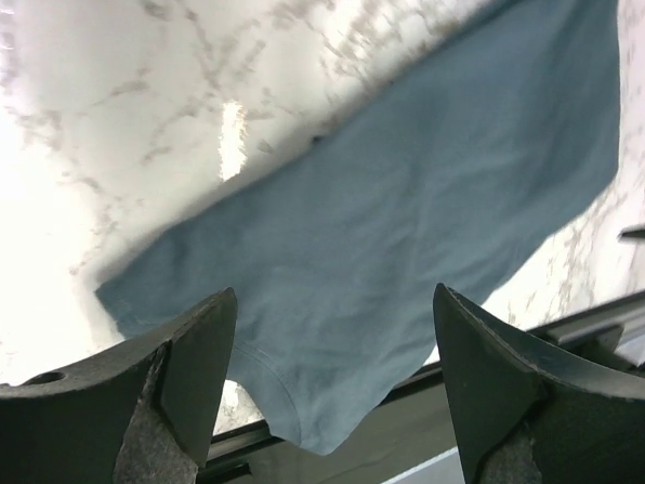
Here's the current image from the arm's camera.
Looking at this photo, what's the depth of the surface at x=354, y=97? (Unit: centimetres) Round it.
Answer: 27 cm
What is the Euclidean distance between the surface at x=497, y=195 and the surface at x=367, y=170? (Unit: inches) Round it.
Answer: 5 in
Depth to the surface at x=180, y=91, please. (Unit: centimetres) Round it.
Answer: 22 cm
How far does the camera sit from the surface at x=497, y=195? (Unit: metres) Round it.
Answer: 0.34 m
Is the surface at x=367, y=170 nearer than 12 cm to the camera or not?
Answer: no
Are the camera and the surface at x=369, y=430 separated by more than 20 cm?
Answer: yes
